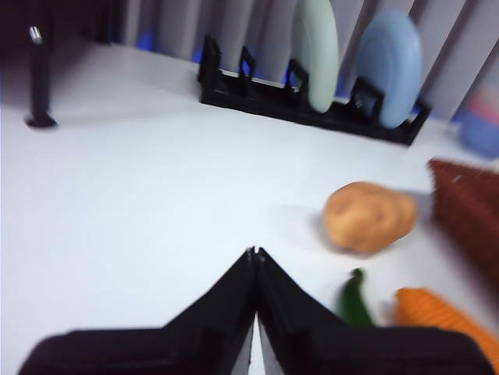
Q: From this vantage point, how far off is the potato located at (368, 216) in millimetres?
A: 301
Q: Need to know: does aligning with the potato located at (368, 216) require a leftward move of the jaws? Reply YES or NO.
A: NO
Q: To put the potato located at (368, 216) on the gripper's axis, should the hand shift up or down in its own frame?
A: down
